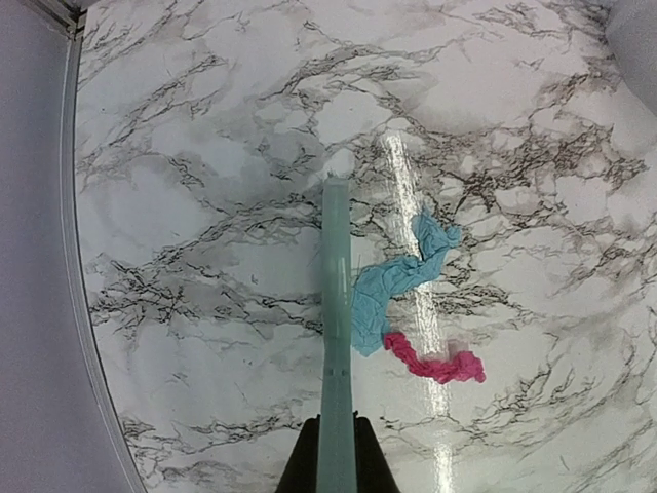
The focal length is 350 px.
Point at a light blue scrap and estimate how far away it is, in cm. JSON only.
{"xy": [388, 279], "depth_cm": 24.3}
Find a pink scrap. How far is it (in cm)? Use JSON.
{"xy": [464, 367], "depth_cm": 24.4}
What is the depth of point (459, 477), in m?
0.244
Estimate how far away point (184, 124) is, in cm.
25.9
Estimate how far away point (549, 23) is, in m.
0.239
